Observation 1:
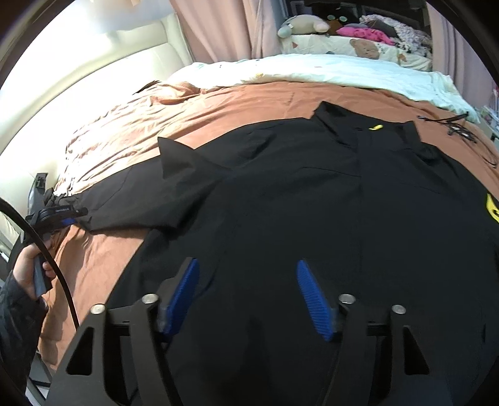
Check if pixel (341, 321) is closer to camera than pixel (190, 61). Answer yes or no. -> Yes
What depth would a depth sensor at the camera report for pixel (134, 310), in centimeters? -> 6.0
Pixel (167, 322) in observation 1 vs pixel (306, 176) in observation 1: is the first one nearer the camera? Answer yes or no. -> Yes
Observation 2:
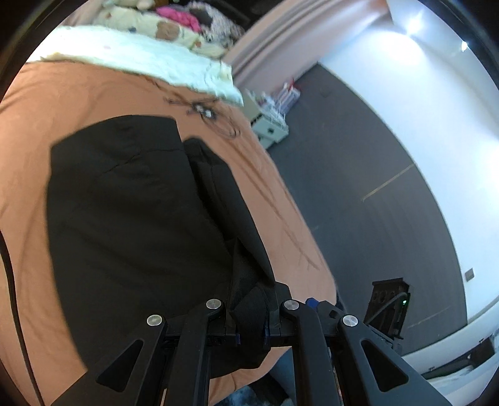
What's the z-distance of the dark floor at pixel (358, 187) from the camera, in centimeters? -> 142.1
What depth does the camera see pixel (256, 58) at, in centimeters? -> 131.3
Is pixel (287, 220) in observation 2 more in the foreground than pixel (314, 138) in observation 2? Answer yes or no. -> Yes
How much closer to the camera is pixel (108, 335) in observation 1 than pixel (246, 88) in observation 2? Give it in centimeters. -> 155.7
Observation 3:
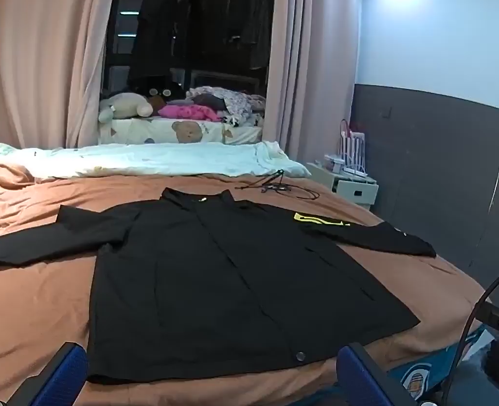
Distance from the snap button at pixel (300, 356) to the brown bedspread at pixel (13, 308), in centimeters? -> 43.0
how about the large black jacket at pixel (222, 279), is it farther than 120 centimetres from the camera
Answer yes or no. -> No
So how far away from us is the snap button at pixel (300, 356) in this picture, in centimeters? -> 34.8
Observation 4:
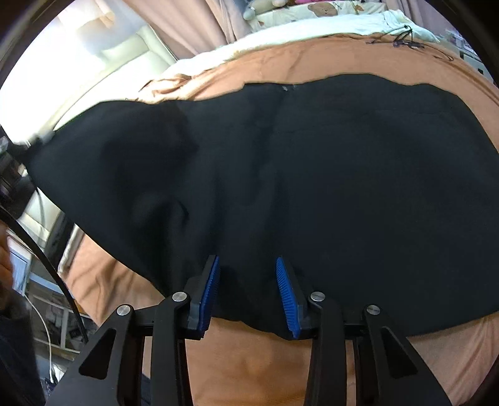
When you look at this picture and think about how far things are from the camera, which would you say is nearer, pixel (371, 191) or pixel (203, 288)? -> pixel (203, 288)
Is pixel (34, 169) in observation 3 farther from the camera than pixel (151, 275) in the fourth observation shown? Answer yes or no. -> Yes
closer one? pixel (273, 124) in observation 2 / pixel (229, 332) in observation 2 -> pixel (229, 332) in observation 2
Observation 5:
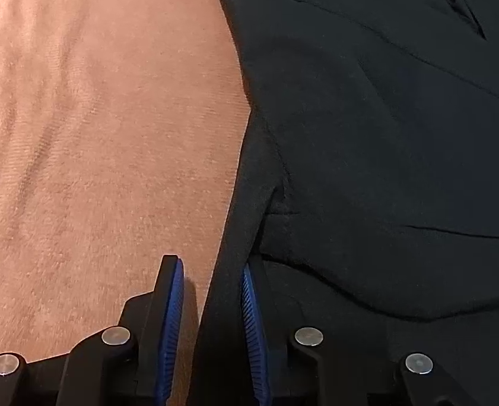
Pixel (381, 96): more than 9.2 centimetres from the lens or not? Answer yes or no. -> Yes
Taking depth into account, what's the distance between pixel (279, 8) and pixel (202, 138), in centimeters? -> 9.6
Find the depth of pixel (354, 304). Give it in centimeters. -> 14.3
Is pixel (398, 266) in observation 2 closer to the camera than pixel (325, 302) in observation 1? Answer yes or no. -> No
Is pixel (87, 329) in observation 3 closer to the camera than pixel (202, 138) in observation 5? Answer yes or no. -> No
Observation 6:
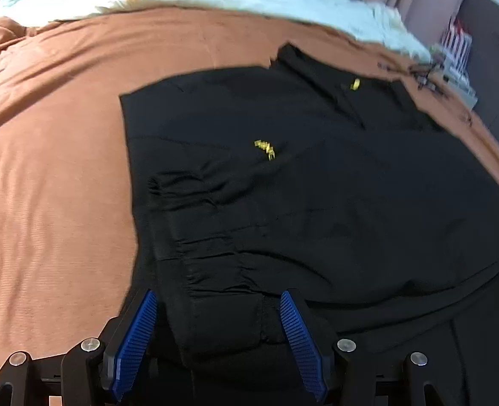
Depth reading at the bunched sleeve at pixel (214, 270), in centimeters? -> 13.9
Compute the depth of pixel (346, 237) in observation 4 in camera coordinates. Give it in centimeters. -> 12.2
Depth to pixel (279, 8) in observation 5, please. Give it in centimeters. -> 19.1
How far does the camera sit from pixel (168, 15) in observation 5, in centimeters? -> 19.3
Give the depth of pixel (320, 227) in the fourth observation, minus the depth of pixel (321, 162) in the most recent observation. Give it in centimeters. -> -8.4
